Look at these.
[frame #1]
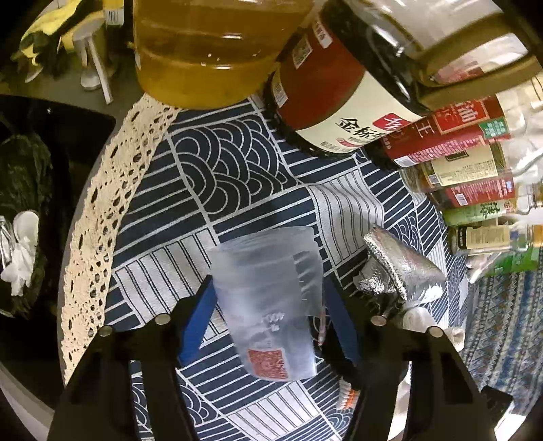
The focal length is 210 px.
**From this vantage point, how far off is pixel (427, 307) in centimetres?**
I'd estimate 23.2 cm.

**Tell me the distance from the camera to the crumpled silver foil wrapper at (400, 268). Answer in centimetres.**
Depth: 13.4 cm.

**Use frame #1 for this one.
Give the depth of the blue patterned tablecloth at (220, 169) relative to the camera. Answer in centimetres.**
Depth: 13.7 cm.

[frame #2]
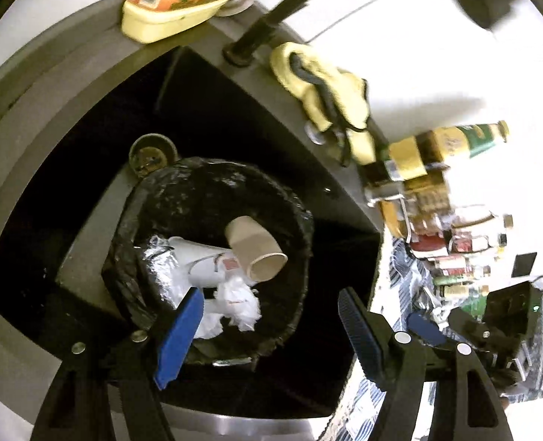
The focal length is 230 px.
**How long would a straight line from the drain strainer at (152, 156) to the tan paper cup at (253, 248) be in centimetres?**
Somewhere around 22.0 cm.

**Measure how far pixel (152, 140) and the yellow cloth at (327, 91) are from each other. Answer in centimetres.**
Looks like 26.6 cm.

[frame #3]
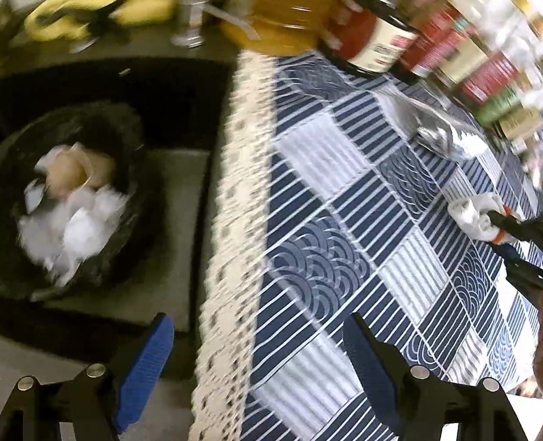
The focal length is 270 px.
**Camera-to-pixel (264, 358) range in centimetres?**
It's 18.1 cm away.

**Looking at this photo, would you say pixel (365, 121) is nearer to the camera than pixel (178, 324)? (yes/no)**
Yes.

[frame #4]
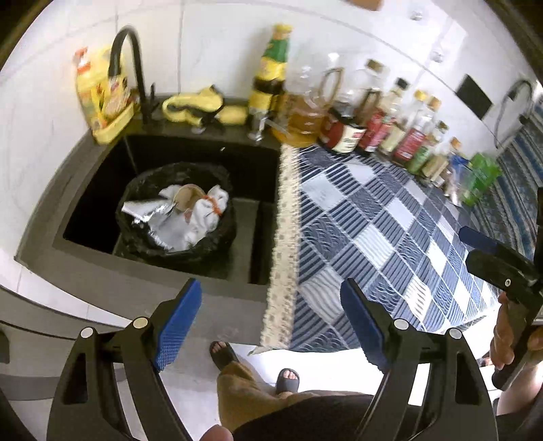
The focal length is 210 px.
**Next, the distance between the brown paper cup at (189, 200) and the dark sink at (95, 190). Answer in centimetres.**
My estimate is 23.0 cm.

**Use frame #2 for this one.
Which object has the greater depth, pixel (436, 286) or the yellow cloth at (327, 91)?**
Pixel (436, 286) is more distant.

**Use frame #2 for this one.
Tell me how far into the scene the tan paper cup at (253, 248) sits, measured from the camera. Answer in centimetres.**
I'd say 30.2 cm.

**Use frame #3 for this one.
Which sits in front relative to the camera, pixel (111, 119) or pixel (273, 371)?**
Should be pixel (273, 371).

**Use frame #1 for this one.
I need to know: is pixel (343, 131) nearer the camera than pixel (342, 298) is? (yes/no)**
No.

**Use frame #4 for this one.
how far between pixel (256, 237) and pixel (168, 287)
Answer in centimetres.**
I'd say 29.8 cm.

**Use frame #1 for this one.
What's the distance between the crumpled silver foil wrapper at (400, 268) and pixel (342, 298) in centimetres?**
The distance is about 7.7 cm.

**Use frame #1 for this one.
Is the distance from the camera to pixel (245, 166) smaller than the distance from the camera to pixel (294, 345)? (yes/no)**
No.

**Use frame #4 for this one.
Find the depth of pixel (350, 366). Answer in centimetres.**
Around 102.8 cm.

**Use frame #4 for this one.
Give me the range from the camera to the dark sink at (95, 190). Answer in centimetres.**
It's roughly 33.5 cm from the lens.

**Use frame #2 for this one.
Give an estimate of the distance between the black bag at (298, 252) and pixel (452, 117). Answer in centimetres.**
I'd say 34.1 cm.

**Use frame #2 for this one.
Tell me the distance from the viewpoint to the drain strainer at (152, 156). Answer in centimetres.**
Approximately 32.6 cm.

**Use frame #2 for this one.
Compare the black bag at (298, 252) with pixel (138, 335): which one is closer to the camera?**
Pixel (138, 335), I think.

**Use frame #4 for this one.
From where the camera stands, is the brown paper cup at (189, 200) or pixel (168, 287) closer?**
The closer one is pixel (168, 287).

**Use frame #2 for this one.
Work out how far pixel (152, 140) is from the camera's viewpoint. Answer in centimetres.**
Roughly 30.9 cm from the viewpoint.

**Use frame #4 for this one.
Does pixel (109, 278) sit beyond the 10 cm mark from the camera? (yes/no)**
Yes.

